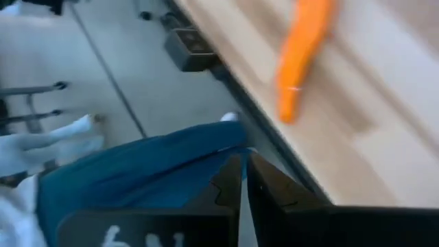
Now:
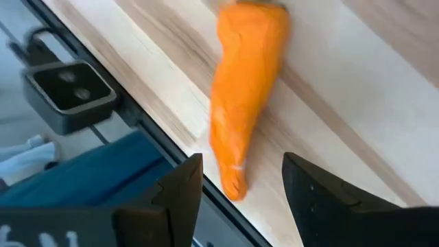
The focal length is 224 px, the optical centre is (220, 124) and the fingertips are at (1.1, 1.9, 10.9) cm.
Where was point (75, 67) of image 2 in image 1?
[193, 32]
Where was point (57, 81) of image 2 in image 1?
[186, 37]
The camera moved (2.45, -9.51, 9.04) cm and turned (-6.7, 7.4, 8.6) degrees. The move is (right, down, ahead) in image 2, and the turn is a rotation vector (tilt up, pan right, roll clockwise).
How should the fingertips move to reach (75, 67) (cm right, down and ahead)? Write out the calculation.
In image 1: (193, 32)
Lens distortion: small
Corrected for the turn = (193, 32) rotated by (6.7, -7.4, -8.6) degrees = (144, 4)
Shift in x = 144 - 75 = 69 px
Pixels from centre = 144 - 220 = -76 px
Depth = (focal length * move right - pixels from centre * move ahead) / shift = (224 * 2.45 - (-76) * 9.04) / 69 = (548.8 - (-687.04)) / 69 = 1235.84 / 69 = 17.9 cm
Right of the camera ≈ -11.8 cm
Down from the camera ≈ -4.6 cm
From the fingertips = (right, down, depth) - fingertips = (-11.8, -4.6, 17.9) - (1.1, 1.9, 10.9) = (-12.9, -6.5, 7.0) cm
If I closed now, would that point be between the fingertips? no
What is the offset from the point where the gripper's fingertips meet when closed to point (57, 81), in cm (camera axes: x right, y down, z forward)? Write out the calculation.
In image 1: (186, 37)
Lens distortion: small
Corrected for the turn = (186, 37) rotated by (6.7, -7.4, -8.6) degrees = (137, 11)
Shift in x = 137 - 57 = 80 px
Pixels from centre = 137 - 220 = -83 px
Depth = (focal length * move right - pixels from centre * move ahead) / shift = (224 * 2.45 - (-83) * 9.04) / 80 = (548.8 - (-750.32)) / 80 = 1299.12 / 80 = 16.2 cm
Right of the camera ≈ -12.0 cm
Down from the camera ≈ -3.1 cm
From the fingertips = (right, down, depth) - fingertips = (-12.0, -3.1, 16.2) - (1.1, 1.9, 10.9) = (-13.1, -5.0, 5.3) cm
If I closed now, would that point be between the fingertips? no
